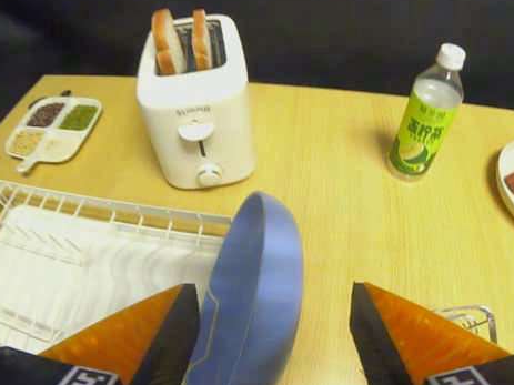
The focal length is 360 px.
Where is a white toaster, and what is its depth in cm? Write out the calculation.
Position in the image: (193, 102)
Edges: (142, 111), (248, 94)
Size in the image = sqrt((248 - 142)**2 + (111 - 94)**2) = 107 px
Real size ~ 10.9 cm
Distance from the camera = focal length * real size / size in the image = 360 * 10.9 / 107 = 36.7 cm
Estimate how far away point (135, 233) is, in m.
0.379
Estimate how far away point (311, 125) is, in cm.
54.1
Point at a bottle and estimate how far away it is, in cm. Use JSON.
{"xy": [435, 97], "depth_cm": 37.6}
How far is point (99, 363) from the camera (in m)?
0.076
